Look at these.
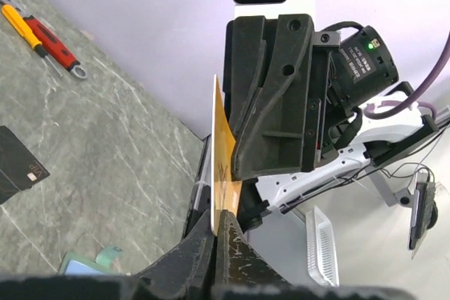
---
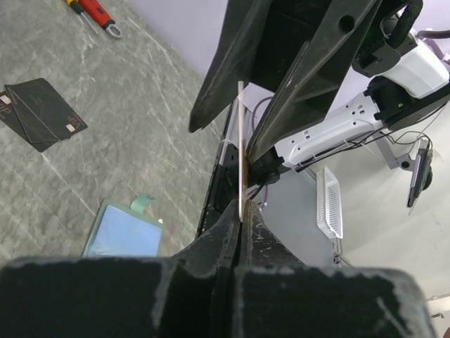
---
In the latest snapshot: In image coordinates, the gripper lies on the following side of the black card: right.
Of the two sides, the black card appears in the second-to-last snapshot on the left.
